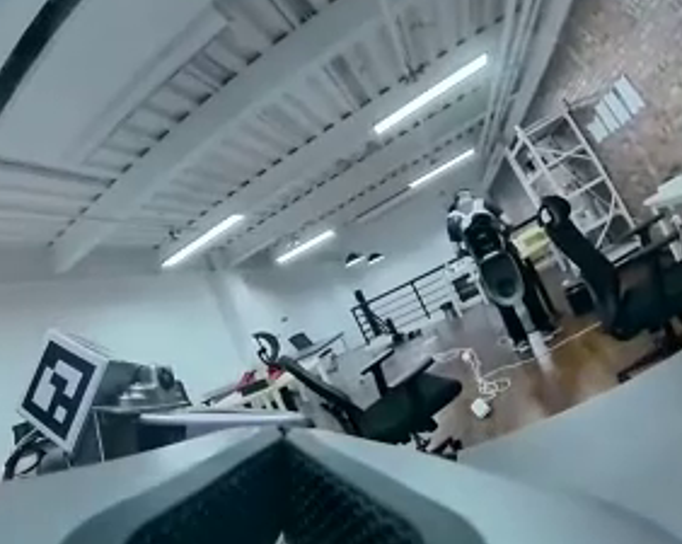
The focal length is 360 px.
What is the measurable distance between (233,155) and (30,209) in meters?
2.080

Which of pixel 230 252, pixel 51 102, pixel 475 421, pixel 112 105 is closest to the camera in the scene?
pixel 51 102

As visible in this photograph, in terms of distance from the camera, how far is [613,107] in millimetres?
2809

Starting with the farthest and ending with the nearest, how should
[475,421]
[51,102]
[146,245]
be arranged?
[146,245] → [475,421] → [51,102]

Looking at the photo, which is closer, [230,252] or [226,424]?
[226,424]

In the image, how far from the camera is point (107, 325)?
3726 millimetres

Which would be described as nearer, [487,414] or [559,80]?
[487,414]

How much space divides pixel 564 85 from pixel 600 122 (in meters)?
0.595

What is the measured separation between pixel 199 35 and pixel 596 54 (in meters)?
3.169

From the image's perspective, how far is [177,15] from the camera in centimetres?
136.9

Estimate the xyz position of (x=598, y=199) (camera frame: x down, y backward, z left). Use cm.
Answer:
(-77.5, -384.4, -301.5)

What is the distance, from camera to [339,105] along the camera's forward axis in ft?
11.875

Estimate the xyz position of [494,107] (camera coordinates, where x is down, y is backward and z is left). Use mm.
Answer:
(-2237, -4699, -2200)

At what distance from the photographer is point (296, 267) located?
18.749 feet

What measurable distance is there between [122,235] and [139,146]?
1795 mm

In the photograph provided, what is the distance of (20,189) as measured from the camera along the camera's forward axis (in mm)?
2237

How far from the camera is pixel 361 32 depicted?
2.177 meters

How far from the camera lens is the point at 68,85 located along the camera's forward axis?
137.9cm

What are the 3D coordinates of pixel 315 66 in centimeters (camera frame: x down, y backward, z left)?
(-143.6, -231.3, 14.6)

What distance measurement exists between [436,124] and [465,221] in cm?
263.9

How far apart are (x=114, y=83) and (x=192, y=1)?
622 mm

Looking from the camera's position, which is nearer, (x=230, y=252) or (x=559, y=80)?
(x=559, y=80)

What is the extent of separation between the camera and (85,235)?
3067mm
